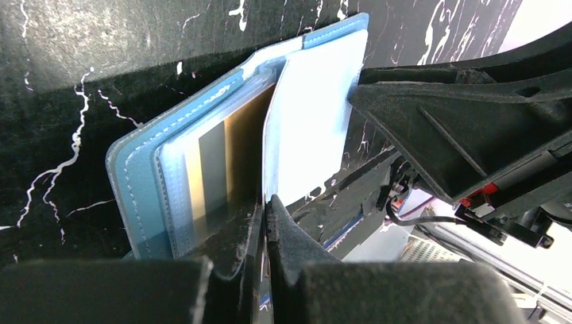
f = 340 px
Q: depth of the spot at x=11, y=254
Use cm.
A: Close to 9.3 cm.
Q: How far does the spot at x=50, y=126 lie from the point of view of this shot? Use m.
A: 0.086 m.
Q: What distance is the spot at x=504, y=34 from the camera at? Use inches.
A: Looks like 21.9 in.
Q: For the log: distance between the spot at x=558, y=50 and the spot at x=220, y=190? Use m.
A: My estimate is 0.182 m.
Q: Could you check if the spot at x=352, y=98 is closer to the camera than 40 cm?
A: yep
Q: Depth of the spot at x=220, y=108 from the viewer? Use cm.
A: It's roughly 11.5 cm from the lens.
